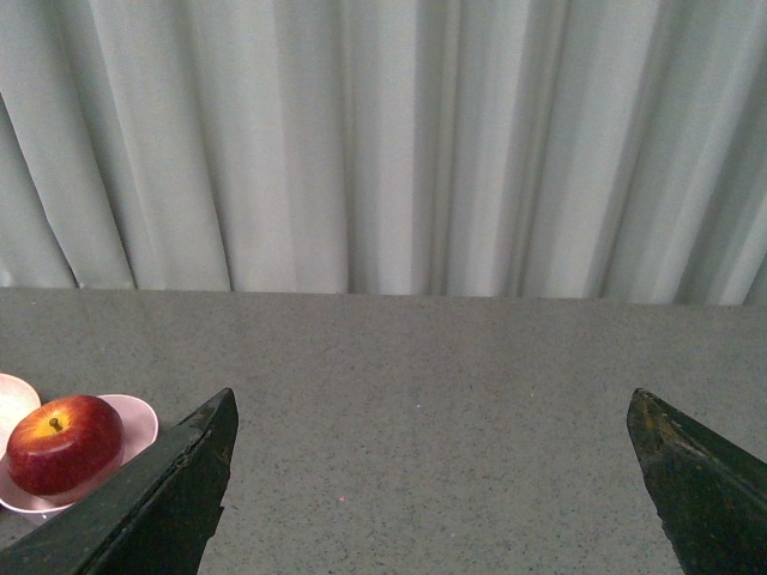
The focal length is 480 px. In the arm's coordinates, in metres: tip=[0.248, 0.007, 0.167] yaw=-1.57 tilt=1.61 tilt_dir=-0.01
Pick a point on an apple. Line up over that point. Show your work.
Apple: at (64, 445)
Where the gripper would land: below the image
Offset right in the image ≈ -0.255 m
Offset up in the image ≈ 0.187 m
Image right, in the arm's axes = (cos(yaw), sin(yaw)) = (cos(-1.57), sin(-1.57)) = (0.001, -1.000)
Image up, in the arm's axes = (-sin(yaw), cos(yaw)) = (1.000, 0.001)
Move = offset right * image right + offset up * image up = -0.255 * (0.001, -1.000) + 0.187 * (1.000, 0.001) = (0.187, 0.255) m
Target = tip + move = (0.248, 0.007) + (0.187, 0.255) = (0.435, 0.262) m
Length of the move = sqrt(0.187^2 + 0.255^2) = 0.316 m
Lined up already (within 0.02 m)? 0.316 >= 0.02, so no
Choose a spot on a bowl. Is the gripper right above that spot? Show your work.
Bowl: at (136, 422)
Where the gripper would land: below the image
Offset right in the image ≈ -0.241 m
Offset up in the image ≈ 0.255 m
Image right, in the arm's axes = (cos(yaw), sin(yaw)) = (cos(-1.57), sin(-1.57)) = (0.001, -1.000)
Image up, in the arm's axes = (-sin(yaw), cos(yaw)) = (1.000, 0.001)
Move = offset right * image right + offset up * image up = -0.241 * (0.001, -1.000) + 0.255 * (1.000, 0.001) = (0.255, 0.241) m
Target = tip + move = (0.248, 0.007) + (0.255, 0.241) = (0.503, 0.248) m
Length of the move = sqrt(0.255^2 + 0.241^2) = 0.351 m
Lined up (within 0.02 m)? 0.351 >= 0.02, so no
